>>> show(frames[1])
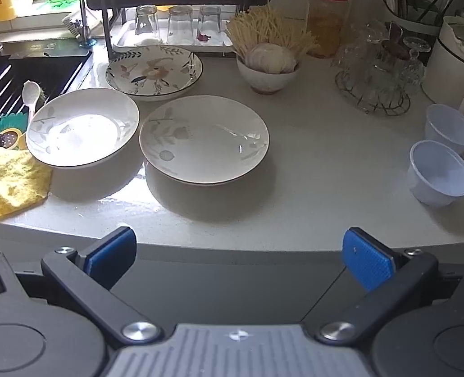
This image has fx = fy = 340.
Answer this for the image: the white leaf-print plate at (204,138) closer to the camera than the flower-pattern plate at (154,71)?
yes
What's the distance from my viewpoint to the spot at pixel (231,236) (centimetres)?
approx. 41.7 centimeters
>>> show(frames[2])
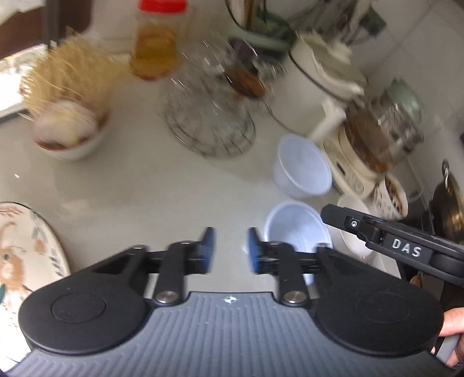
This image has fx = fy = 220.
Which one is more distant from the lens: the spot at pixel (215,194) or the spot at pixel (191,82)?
the spot at pixel (215,194)
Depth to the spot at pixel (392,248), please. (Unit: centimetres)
approx. 10.6 centimeters
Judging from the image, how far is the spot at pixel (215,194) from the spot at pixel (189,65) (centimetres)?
approx. 18.7 centimeters
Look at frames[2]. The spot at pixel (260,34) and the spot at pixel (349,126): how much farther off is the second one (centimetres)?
approx. 7.0 centimeters
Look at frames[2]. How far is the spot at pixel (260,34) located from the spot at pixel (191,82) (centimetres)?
approx. 22.9 centimeters
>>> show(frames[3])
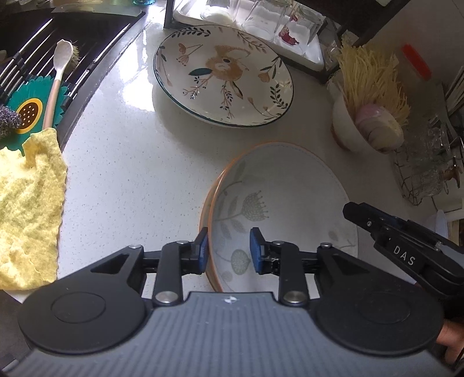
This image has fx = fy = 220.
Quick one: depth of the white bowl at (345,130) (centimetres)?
approx. 26.0 centimeters
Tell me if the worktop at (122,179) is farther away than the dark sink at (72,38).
no
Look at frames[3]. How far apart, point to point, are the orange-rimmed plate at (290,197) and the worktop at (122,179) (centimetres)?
approx. 17.4 centimeters
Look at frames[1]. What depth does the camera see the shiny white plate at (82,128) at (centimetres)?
approx. 51.5 centimeters
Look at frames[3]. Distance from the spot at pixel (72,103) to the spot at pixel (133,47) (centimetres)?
approx. 12.0 centimeters
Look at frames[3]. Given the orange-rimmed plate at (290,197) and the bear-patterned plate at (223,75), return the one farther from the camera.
the bear-patterned plate
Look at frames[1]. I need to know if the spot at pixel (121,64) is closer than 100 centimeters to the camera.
yes
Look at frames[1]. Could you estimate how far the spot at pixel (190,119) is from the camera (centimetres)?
approx. 52.5 centimeters
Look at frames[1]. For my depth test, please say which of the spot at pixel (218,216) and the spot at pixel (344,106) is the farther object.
the spot at pixel (344,106)
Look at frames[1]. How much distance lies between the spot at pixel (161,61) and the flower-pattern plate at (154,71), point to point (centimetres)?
approx. 4.0 centimeters
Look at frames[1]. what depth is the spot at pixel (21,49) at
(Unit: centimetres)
approx. 69.0 centimeters
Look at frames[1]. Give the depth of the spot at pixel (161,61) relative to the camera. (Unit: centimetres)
approx. 64.4 centimeters
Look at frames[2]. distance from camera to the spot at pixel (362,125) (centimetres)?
approx. 39.9 centimeters
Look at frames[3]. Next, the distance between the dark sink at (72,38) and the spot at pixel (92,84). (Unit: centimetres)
approx. 24.6 centimeters
